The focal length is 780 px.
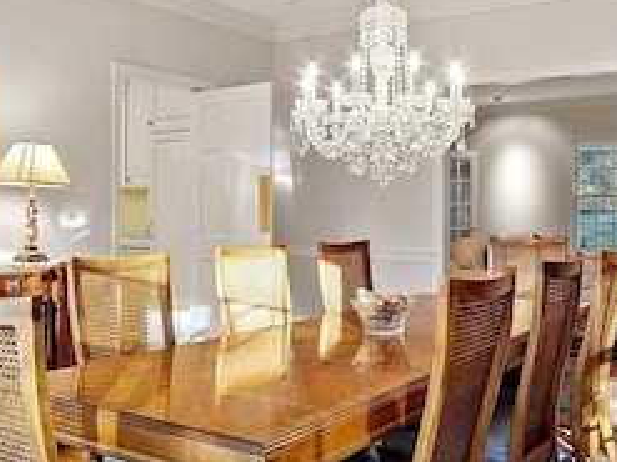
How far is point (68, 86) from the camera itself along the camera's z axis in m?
4.52

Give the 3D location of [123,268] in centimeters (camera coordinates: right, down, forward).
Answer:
(-66, 13, 282)

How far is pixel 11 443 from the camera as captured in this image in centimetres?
155

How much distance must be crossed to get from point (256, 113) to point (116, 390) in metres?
3.22

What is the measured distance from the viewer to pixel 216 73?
219 inches

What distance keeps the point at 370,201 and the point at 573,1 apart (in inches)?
78.0

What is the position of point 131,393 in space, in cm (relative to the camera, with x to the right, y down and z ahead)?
(-45, 41, 205)

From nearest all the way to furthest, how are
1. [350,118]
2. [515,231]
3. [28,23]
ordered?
1. [350,118]
2. [28,23]
3. [515,231]

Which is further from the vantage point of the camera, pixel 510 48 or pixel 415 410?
pixel 510 48

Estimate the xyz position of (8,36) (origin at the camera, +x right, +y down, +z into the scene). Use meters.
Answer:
(-1.60, -1.05, 4.21)

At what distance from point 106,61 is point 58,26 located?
37cm

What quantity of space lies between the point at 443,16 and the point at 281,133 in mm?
1492

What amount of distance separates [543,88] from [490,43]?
11.3 ft

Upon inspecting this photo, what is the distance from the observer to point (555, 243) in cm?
440

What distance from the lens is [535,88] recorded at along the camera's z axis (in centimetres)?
841

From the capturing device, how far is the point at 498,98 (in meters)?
9.32

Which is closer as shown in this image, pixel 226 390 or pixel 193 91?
pixel 226 390

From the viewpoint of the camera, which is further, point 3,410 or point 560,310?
point 560,310

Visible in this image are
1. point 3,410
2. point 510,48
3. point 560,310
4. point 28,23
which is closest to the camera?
point 3,410

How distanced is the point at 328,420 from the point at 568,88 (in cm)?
738

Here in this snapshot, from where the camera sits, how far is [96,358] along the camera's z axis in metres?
2.73

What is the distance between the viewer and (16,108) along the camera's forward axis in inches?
168

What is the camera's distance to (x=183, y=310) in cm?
525
